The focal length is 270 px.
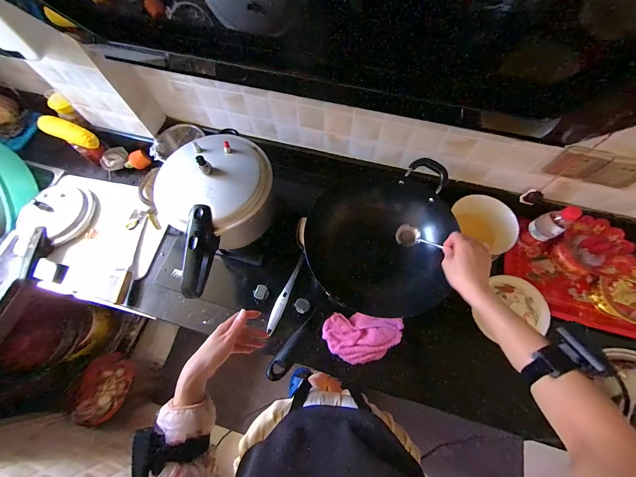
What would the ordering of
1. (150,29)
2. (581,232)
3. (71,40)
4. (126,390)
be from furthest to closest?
1. (126,390)
2. (150,29)
3. (581,232)
4. (71,40)

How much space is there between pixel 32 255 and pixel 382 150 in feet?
3.41

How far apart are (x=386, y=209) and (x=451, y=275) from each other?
0.26 metres

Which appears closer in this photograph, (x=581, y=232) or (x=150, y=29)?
(x=581, y=232)

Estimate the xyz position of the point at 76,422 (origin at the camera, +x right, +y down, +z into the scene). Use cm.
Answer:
(-94.0, 71.7, 104.6)

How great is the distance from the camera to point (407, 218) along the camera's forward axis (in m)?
0.69

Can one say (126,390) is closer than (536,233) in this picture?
No

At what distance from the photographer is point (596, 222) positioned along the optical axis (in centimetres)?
67.7

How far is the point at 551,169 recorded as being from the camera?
635mm

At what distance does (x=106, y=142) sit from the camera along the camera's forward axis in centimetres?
93.8

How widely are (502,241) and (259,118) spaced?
0.76m

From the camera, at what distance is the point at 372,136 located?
0.71m

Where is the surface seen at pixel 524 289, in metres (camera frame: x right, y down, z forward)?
(0.546, 0.136, 0.710)

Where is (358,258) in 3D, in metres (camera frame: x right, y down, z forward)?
(0.112, 0.054, 0.740)

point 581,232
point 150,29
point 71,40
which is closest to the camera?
point 71,40

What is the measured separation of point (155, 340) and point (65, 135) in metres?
1.03

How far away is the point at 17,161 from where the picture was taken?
90.9 cm

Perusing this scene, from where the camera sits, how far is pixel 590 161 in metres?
0.59

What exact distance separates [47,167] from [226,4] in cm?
89.6

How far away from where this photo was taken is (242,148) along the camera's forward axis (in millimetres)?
638

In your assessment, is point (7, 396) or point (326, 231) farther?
point (7, 396)

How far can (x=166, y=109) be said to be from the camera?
2.858ft

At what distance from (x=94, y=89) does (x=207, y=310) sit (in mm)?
682
